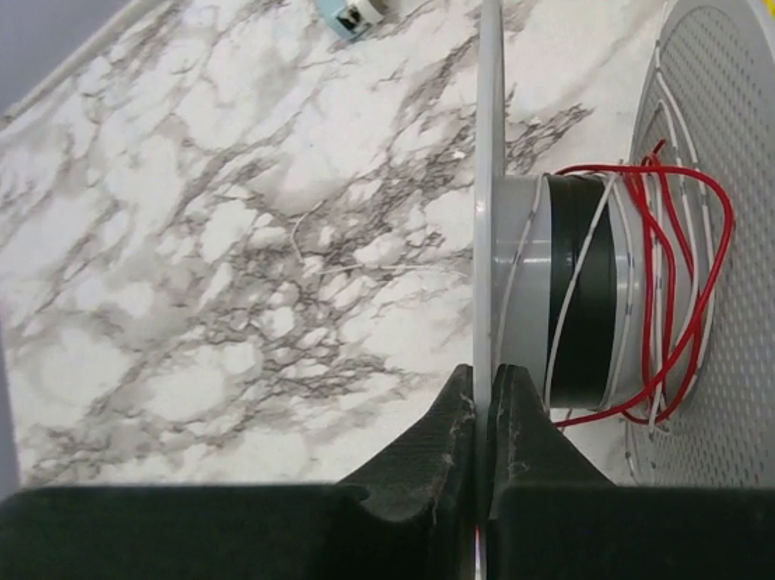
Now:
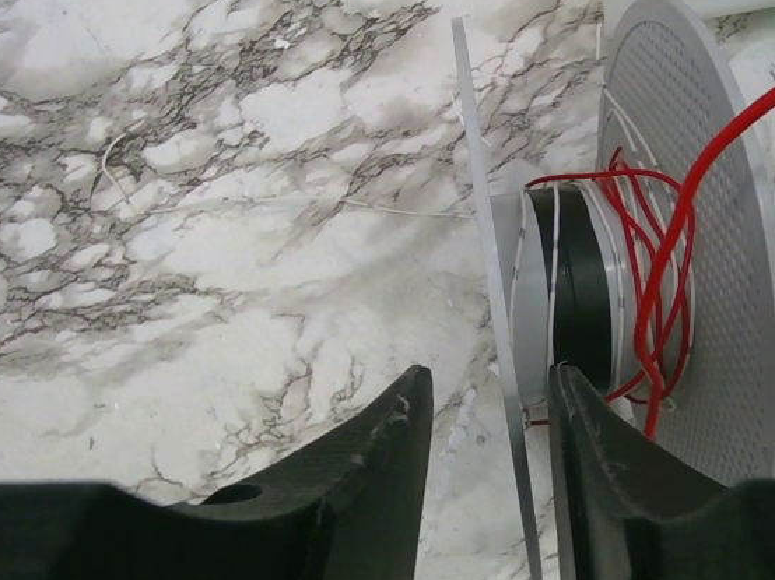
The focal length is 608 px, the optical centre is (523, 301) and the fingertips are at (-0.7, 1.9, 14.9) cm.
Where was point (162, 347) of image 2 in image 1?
[358, 415]
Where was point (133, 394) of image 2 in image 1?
[336, 452]
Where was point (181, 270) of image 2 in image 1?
[374, 351]
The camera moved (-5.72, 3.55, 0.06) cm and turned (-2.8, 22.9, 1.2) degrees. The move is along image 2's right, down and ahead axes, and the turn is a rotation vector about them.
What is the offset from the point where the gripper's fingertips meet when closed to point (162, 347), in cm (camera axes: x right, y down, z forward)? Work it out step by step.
In image 1: (358, 415)
Lens distortion: small
Without the rotation = (358, 415) rotated by (2.8, -22.9, -1.2) degrees = (53, 413)
Parallax in x = 53 - 162 = -109 px
Pixels from centre = 53 - 523 = -470 px
Depth = (focal length · move right - pixels from centre · move ahead) / parallax = (608 · (-5.72) - (-470) · 0.06) / (-109) = (-3477.76 - (-28.2)) / (-109) = -3449.56 / (-109) = 31.6 cm
Right of the camera ≈ -18.9 cm
Down from the camera ≈ 2.4 cm
From the fingertips = (right, down, depth) - fingertips = (-18.9, 2.4, 31.6) - (-0.7, 1.9, 14.9) = (-18.2, 0.5, 16.7) cm
Between the fingers? no
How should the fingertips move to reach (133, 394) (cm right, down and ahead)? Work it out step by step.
In image 1: (336, 452)
Lens distortion: small
Without the rotation = (336, 452) rotated by (2.8, -22.9, -1.2) degrees = (22, 461)
Parallax in x = 22 - 133 = -111 px
Pixels from centre = 22 - 523 = -501 px
Depth = (focal length · move right - pixels from centre · move ahead) / parallax = (608 · (-5.72) - (-501) · 0.06) / (-111) = (-3477.76 - (-30.06)) / (-111) = -3447.7 / (-111) = 31.1 cm
Right of the camera ≈ -20.2 cm
Down from the camera ≈ 4.8 cm
From the fingertips = (right, down, depth) - fingertips = (-20.2, 4.8, 31.1) - (-0.7, 1.9, 14.9) = (-19.5, 2.9, 16.2) cm
Between the fingers? no
